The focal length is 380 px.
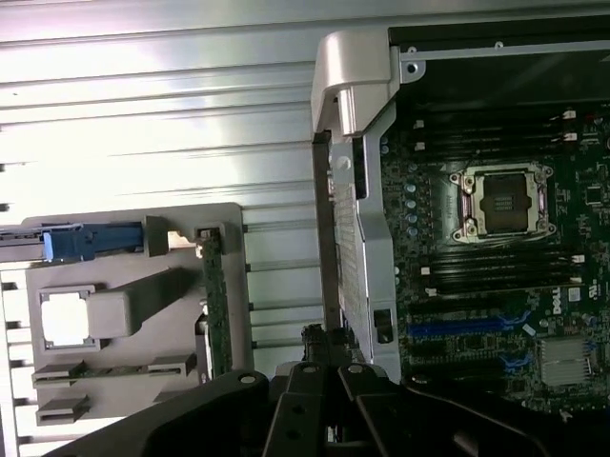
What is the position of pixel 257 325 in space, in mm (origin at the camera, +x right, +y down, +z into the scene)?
(-47, 94, 382)

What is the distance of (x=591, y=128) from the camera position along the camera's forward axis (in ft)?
1.19

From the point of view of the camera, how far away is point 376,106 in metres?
0.21

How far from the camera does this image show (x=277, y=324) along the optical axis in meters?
0.38

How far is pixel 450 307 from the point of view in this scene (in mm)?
363

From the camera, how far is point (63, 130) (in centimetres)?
37.3

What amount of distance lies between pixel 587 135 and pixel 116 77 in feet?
1.53

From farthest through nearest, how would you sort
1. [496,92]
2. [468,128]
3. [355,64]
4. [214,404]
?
[468,128] → [496,92] → [355,64] → [214,404]

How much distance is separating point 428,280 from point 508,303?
0.09 m

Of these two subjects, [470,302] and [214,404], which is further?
[470,302]

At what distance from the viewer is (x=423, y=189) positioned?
0.36m

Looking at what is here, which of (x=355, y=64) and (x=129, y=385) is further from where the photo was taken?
(x=129, y=385)

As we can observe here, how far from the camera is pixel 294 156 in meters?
0.37

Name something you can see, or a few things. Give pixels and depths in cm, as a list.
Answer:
- gpu [215,305]: 31.5 cm

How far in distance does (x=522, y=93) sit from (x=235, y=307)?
1.076 feet

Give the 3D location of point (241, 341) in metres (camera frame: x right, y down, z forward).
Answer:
(-0.063, 0.109, 0.378)

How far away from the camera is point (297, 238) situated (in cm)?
37.8

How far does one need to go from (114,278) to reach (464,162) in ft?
1.18
